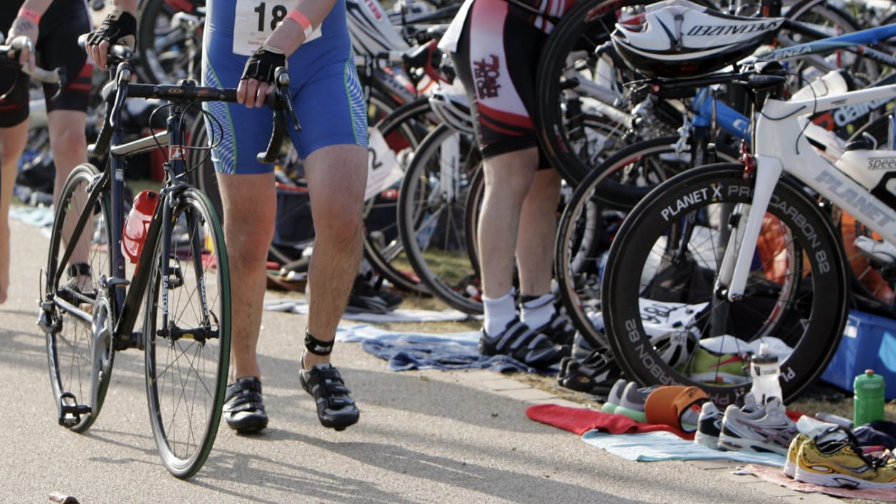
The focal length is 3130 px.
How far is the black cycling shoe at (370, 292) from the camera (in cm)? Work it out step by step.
Opposite edges: (347, 299), (402, 299)
Physical span across the view ≈ 24.5 cm
Span in pixels = 402 - 347 = 55 px
Distance from the camera = focal length * physical span / span in pixels = 3130 * 24.5 / 55 = 1394.3 cm
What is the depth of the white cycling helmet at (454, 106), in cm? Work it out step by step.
Opposite edges: (455, 81), (469, 133)
Physical span across the view ≈ 22.8 cm
Span in pixels = sqrt((469 - 455)^2 + (133 - 81)^2) = 54 px
Distance from the camera = focal length * physical span / span in pixels = 3130 * 22.8 / 54 = 1321.6 cm
